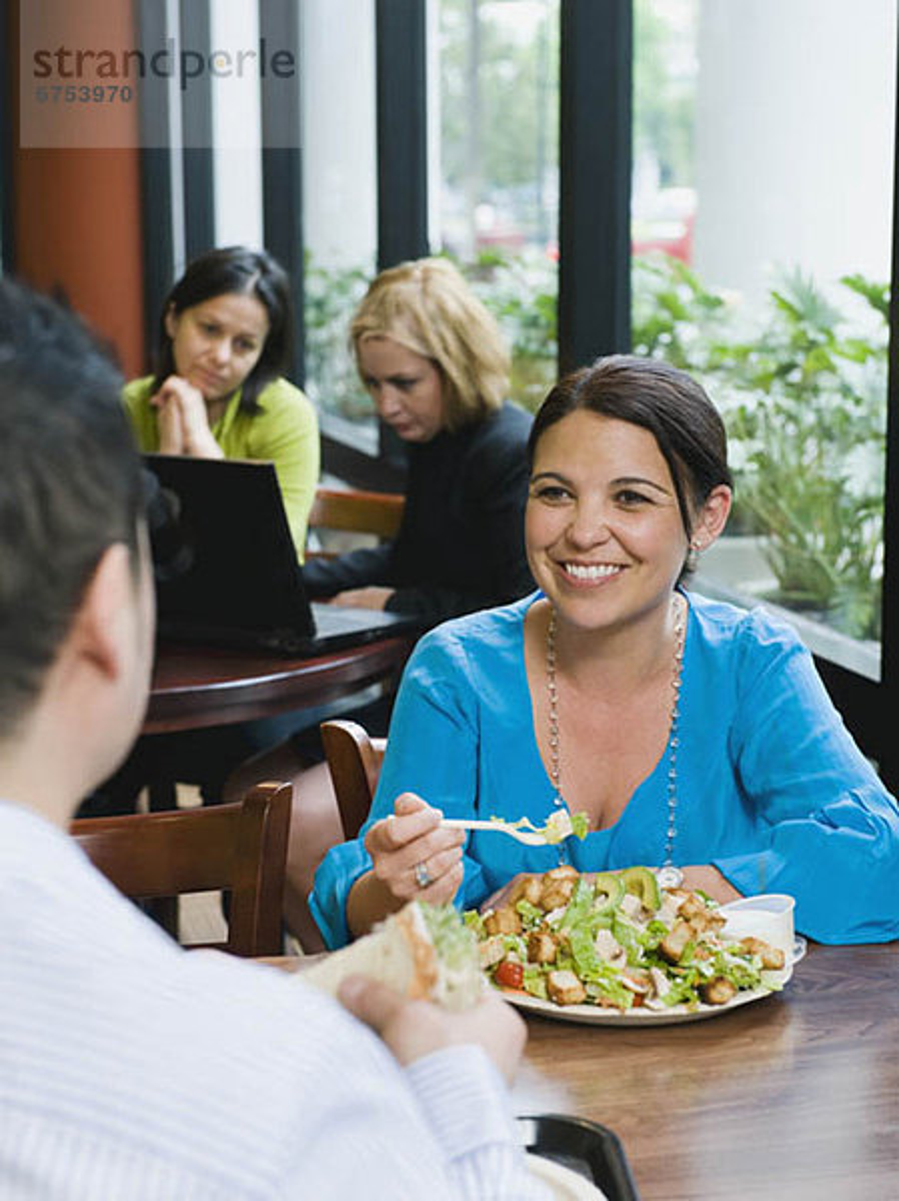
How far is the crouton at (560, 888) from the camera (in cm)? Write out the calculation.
Edge pixels: (560, 868), (560, 907)
Physical size ~ 3.6 cm
Size in pixels = 907 - 868 = 39 px
Focal length ~ 1720 px
Distance from the camera = focal length * physical size / size in pixels = 1720 * 3.6 / 39 = 158.8 cm
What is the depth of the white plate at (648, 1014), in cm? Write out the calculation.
Edge pixels: (507, 1002), (792, 974)
Physical size ~ 24.0 cm
Size in pixels = sqrt((792 - 507)**2 + (1002 - 974)**2) = 286 px
Distance from the camera = focal length * physical size / size in pixels = 1720 * 24.0 / 286 = 144.3 cm
